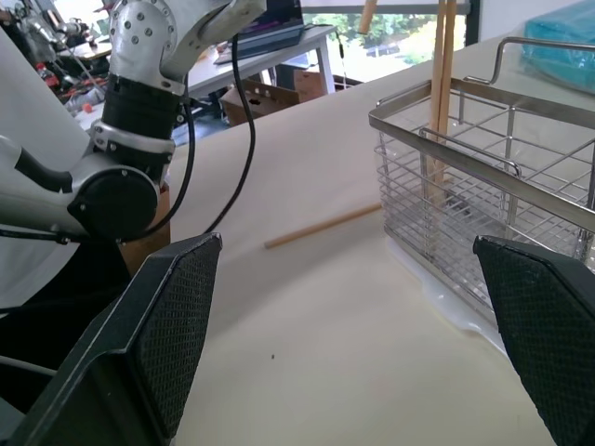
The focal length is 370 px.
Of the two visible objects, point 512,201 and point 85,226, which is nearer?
point 512,201

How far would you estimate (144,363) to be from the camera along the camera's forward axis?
59mm

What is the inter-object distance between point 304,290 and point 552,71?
489 millimetres

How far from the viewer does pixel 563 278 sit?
0.07 meters

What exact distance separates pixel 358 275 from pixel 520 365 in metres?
0.26

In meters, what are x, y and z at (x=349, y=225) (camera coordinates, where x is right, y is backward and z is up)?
(0.061, -0.394, -0.002)

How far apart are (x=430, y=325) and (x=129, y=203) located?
26.1 cm

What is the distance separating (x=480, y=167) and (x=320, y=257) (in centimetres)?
19.5

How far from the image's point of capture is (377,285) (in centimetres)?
32.4

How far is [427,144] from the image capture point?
0.23 metres

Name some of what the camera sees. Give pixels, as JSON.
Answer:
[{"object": "basket", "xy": [482, 213]}]

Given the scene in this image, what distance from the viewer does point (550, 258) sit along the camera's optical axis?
7.5 centimetres

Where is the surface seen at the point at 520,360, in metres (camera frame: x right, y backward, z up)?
(0.050, -0.080, -0.030)

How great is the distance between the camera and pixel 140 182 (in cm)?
30.0

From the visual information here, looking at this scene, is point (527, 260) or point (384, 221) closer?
point (527, 260)

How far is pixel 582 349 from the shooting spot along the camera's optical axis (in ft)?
0.21

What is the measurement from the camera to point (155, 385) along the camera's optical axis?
0.203 feet

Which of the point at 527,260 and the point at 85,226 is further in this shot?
the point at 85,226
